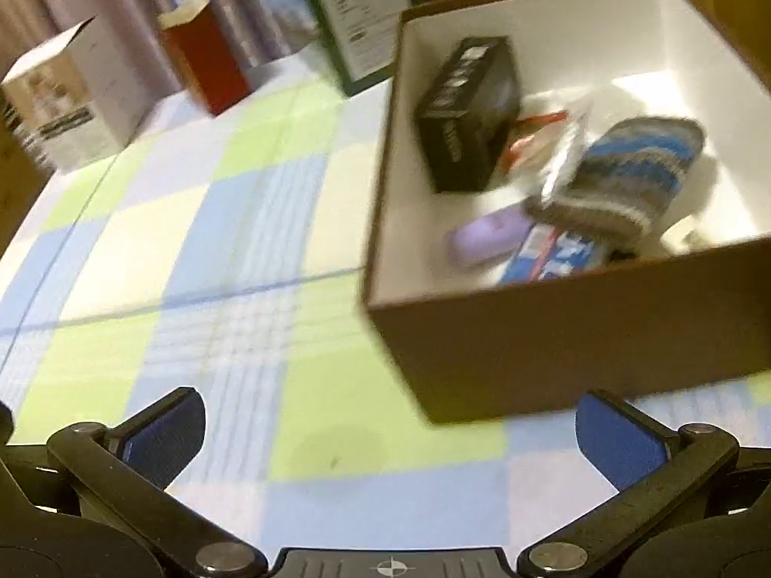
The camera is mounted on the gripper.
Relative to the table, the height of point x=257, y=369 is 0.000 m.
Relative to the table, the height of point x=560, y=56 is 0.040 m.
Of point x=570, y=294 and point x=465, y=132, point x=570, y=294 is higher.
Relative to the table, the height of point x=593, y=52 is 0.039 m.
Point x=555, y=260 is 0.033 m above the table.
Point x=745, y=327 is 0.057 m above the table.
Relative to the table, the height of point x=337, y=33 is 0.080 m.
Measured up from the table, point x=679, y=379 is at 0.016 m.
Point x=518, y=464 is 0.000 m above the table.
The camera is 0.297 m above the table.
